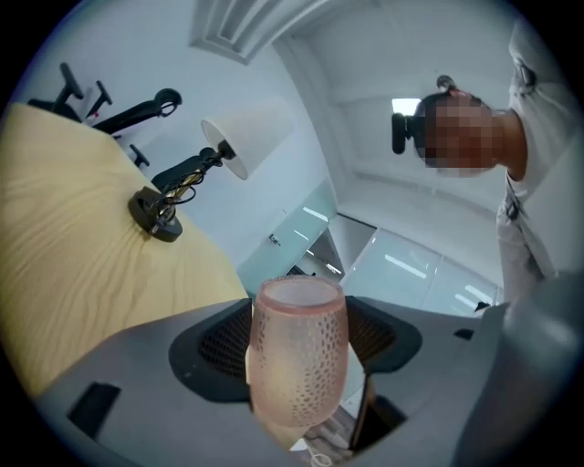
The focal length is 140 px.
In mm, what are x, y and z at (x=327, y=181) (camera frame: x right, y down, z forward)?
(569, -861, 2249)

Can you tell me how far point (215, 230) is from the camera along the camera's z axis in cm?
142.3

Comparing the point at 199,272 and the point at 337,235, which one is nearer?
the point at 199,272

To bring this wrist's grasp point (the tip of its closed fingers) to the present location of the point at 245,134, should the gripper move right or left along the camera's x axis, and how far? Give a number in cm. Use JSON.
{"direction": "left", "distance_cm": 9.4}

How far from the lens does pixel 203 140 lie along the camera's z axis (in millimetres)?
1003

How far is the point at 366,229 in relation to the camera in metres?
2.38

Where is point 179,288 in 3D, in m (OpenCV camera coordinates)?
(-0.165, 0.082, 0.157)

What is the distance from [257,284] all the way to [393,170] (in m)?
3.17

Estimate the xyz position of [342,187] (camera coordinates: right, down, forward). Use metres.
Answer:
(1.042, -0.958, 2.783)

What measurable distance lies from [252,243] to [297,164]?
48.47 inches

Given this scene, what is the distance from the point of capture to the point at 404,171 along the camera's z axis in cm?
201.2

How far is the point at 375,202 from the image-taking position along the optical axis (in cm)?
241.6

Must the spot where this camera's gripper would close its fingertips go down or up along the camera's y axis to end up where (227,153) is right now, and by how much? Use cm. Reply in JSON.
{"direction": "up", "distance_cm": 21.9}

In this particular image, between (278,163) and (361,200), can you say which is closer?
(278,163)

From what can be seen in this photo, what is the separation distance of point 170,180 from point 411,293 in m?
2.67

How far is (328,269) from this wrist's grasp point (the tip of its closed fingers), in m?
4.35

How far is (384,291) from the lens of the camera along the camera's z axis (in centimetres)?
153.9

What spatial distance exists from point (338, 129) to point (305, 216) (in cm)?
174.1

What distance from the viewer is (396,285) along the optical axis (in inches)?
59.47

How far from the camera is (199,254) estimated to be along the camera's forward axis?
0.998 ft

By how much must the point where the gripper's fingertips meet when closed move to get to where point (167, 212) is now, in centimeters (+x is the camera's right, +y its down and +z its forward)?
(-23.6, -9.0, 8.6)

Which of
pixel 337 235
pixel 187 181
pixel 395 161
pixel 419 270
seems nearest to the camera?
pixel 187 181

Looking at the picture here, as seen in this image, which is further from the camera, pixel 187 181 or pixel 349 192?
pixel 349 192

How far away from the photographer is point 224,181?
1.30 metres

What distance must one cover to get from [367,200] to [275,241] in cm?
197.9

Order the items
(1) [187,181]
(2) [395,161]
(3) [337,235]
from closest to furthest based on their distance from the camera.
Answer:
(1) [187,181] → (2) [395,161] → (3) [337,235]

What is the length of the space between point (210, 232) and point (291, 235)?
3.840 feet
